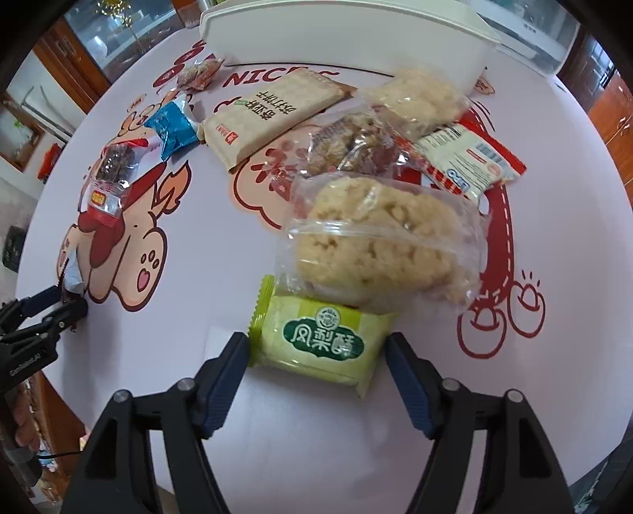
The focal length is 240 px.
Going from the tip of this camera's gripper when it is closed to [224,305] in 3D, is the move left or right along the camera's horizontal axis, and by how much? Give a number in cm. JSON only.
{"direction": "left", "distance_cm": 5.5}

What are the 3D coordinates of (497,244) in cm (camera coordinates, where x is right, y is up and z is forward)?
(12.1, 1.9, 12.8)

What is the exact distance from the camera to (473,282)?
10.2 centimetres

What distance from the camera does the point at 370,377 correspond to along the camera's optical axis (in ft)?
0.36

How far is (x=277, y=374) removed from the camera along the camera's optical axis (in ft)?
0.40

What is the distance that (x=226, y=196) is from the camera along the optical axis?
15.0 centimetres

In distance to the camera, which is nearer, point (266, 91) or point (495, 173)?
point (495, 173)

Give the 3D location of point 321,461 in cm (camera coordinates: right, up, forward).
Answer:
(0.2, -10.8, 10.7)

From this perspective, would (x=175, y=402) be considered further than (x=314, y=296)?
No

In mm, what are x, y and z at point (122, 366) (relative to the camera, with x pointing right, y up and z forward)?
(-146, -71, 127)

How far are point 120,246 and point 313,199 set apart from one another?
166 mm

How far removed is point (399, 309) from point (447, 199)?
6.5 centimetres

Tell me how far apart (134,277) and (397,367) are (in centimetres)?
18.0

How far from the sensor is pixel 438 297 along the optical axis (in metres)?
0.11

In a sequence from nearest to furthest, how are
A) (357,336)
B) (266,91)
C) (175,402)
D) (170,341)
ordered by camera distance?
(175,402)
(357,336)
(170,341)
(266,91)

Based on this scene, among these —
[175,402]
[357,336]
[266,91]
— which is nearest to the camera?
[175,402]

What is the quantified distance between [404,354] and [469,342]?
57mm

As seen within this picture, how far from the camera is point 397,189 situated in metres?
0.11

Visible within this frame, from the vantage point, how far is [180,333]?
13.0 centimetres

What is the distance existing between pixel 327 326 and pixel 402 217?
0.202 ft

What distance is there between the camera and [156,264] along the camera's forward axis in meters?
0.14

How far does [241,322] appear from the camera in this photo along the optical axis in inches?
5.09

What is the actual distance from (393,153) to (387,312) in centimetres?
9.1

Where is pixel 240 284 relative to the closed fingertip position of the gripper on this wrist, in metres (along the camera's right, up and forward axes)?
(-0.046, 0.029, 0.005)

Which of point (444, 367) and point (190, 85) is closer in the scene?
point (444, 367)

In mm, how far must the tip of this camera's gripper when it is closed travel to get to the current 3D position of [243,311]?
45

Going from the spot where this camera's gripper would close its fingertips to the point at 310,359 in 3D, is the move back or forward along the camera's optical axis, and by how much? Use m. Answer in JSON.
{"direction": "back", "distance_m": 0.024}
